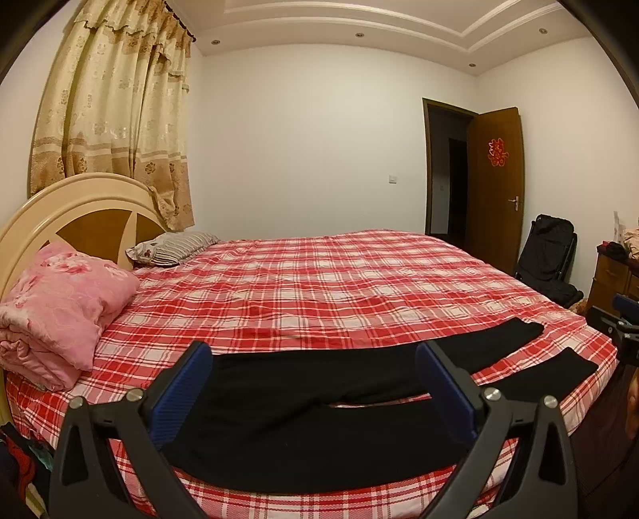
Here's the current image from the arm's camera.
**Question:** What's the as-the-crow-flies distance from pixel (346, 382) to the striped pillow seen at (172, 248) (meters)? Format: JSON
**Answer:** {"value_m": 1.177}

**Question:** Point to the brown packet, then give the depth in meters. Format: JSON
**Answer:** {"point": null, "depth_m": null}

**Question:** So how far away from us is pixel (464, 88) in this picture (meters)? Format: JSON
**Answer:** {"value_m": 1.972}

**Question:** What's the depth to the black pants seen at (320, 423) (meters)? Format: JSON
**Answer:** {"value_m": 0.319}

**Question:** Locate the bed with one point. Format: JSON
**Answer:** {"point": [328, 288]}

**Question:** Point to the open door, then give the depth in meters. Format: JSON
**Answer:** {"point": [495, 184], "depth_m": 2.084}

